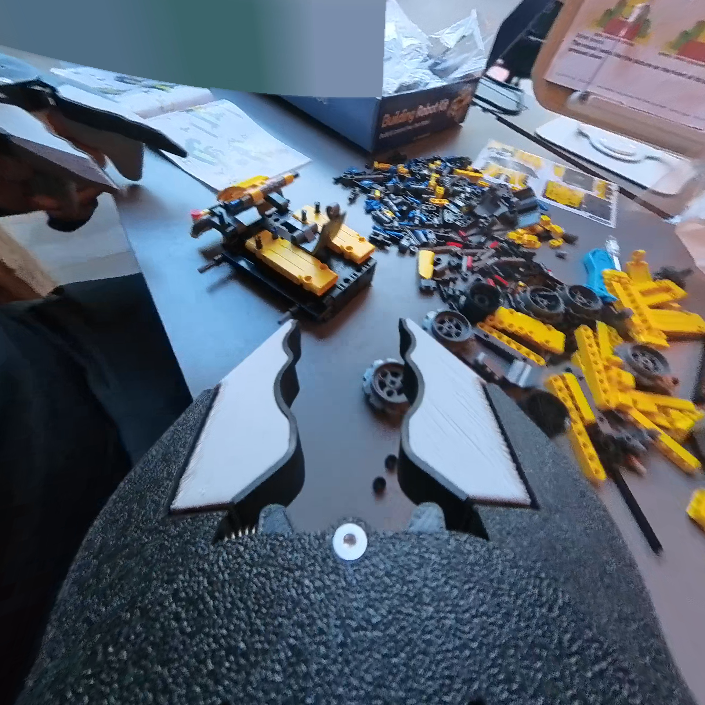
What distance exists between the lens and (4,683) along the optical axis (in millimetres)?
158

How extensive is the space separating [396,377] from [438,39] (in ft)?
1.618

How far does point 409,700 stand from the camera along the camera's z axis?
0.036 metres

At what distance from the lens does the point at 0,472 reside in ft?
0.575

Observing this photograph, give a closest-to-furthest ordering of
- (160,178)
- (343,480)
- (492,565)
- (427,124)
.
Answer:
(492,565) < (343,480) < (160,178) < (427,124)

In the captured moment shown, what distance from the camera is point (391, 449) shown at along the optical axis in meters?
0.183

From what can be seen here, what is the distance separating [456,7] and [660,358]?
0.623 metres

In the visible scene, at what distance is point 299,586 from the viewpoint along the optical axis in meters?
0.046

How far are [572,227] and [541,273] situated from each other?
0.128m

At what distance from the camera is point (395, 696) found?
0.037m

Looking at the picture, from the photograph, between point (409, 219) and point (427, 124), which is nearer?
point (409, 219)

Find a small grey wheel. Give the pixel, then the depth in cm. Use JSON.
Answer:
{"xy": [385, 385], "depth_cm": 19.8}

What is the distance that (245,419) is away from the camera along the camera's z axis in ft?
0.266

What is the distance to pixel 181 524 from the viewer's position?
0.058 metres

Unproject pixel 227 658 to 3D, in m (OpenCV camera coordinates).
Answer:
(-0.017, 0.041, 0.039)

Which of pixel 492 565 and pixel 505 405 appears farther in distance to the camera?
pixel 505 405

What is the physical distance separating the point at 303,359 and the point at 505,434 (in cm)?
15.4

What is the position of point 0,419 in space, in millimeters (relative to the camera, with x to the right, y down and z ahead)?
(-222, 42, 187)
